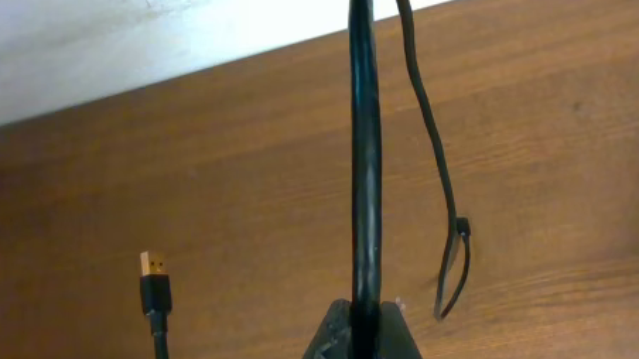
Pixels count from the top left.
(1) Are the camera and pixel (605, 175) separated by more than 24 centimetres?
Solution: yes
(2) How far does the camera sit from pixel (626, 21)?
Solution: about 52.8 centimetres
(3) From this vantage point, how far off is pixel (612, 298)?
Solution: about 44.4 centimetres
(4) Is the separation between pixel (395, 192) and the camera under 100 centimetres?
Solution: yes
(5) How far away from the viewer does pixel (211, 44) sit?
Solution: about 65.8 centimetres
